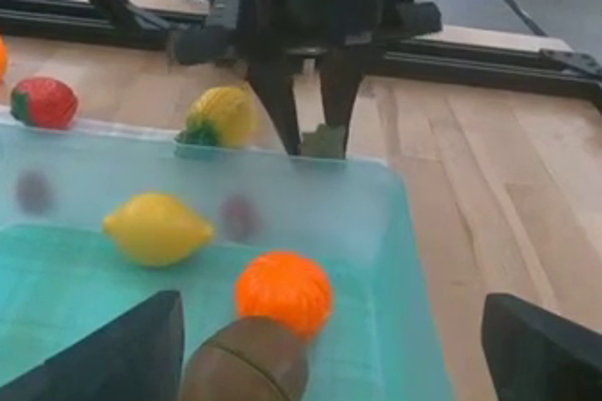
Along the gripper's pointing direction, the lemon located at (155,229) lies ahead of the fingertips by 0.21 meters.
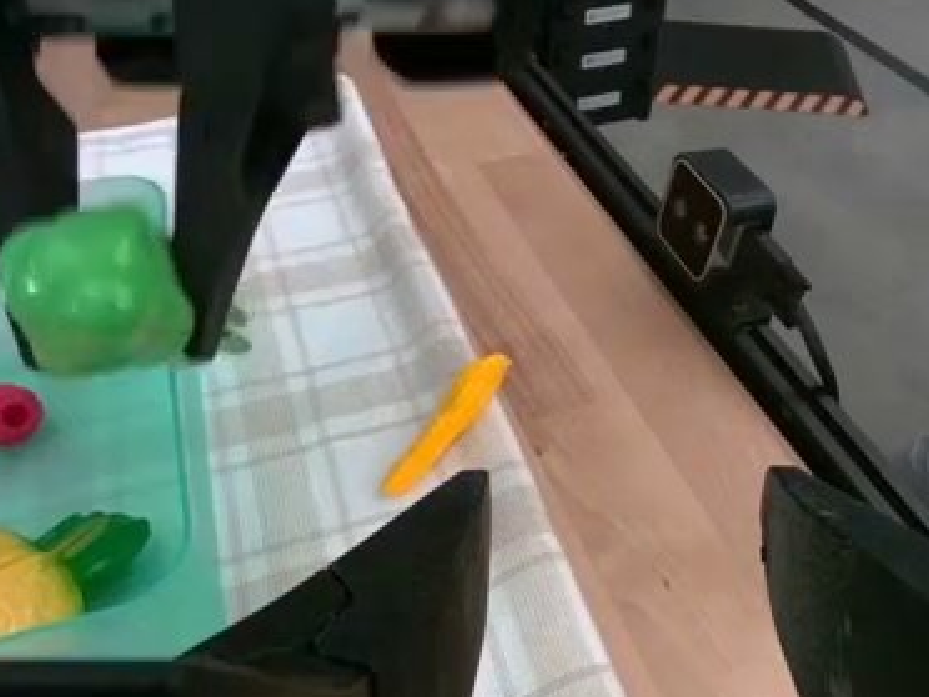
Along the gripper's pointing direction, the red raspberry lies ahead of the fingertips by 0.17 meters.
